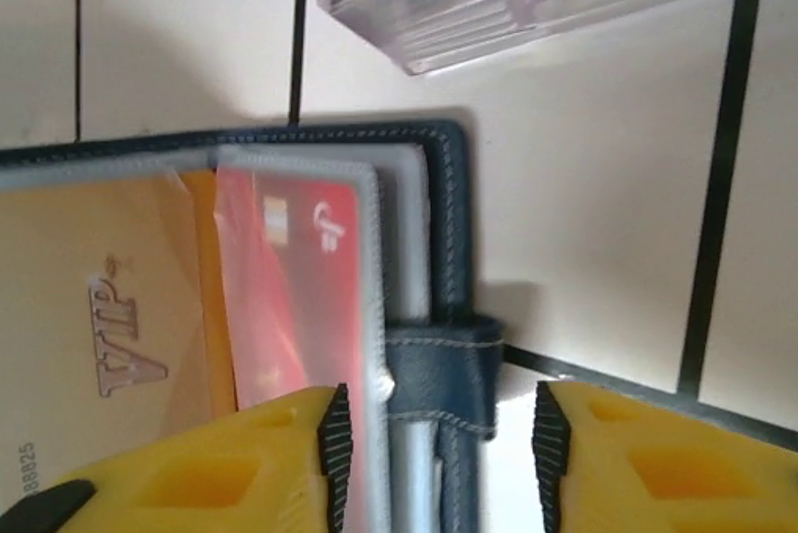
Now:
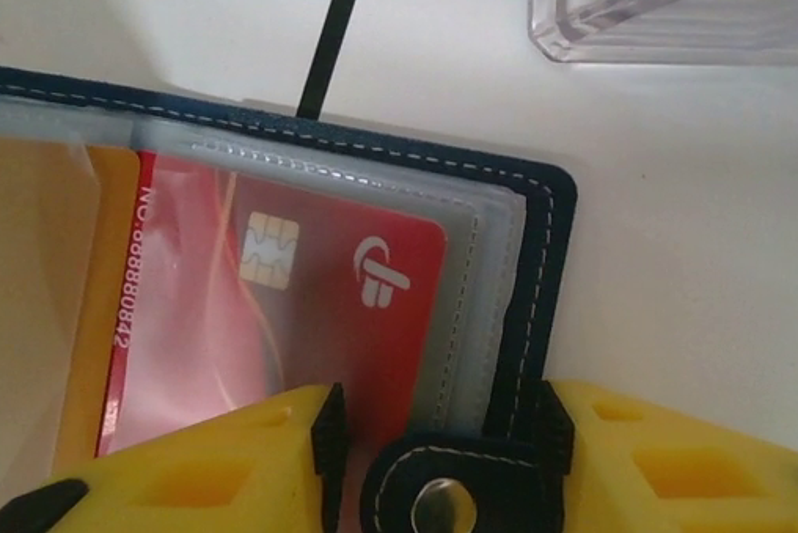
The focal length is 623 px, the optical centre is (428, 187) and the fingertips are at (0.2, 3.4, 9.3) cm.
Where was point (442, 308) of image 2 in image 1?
[364, 245]
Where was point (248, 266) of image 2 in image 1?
[268, 234]
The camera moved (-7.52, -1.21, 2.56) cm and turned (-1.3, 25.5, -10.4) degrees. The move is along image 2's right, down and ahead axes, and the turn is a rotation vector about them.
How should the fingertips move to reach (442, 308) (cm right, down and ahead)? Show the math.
In image 1: (364, 245)
Lens distortion: small
With the camera's turn undone = (364, 245) rotated by (1.3, -25.5, 10.4) degrees = (40, 196)
Parallax in x = 40 - 442 = -402 px
Pixels from centre = 40 - 428 = -388 px
Depth = (focal length × move right - pixels from centre × move ahead) / parallax = (623 × (-7.52) - (-388) × 2.56) / (-402) = (-4684.96 - (-993.28)) / (-402) = -3691.68 / (-402) = 9.2 cm
Right of the camera = (x - centre x) × depth / focal length = (442 - 428) × 9.2 / 623 = 0.2 cm
Down from the camera = (y - centre y) × depth / focal length = (308 - 187) × 9.2 / 623 = 1.8 cm
Offset = (right, down, depth) - fingertips = (0.2, 1.8, 9.2) - (0.2, 3.4, 9.3) = (0.0, -1.6, -0.1) cm
Between the fingers? maybe
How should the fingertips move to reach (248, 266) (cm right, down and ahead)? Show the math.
In image 1: (268, 234)
Lens distortion: small
With the camera's turn undone = (268, 234) rotated by (1.3, -25.5, 10.4) degrees = (-98, 163)
Parallax in x = -98 - 248 = -346 px
Pixels from centre = -98 - 428 = -526 px
Depth = (focal length × move right - pixels from centre × move ahead) / parallax = (623 × (-7.52) - (-526) × 2.56) / (-346) = (-4684.96 - (-1346.56)) / (-346) = -3338.4 / (-346) = 9.6 cm
Right of the camera = (x - centre x) × depth / focal length = (248 - 428) × 9.6 / 623 = -2.8 cm
Down from the camera = (y - centre y) × depth / focal length = (266 - 187) × 9.6 / 623 = 1.2 cm
Offset = (right, down, depth) - fingertips = (-2.8, 1.2, 9.6) - (0.2, 3.4, 9.3) = (-3.0, -2.2, 0.3) cm
Between the fingers? no
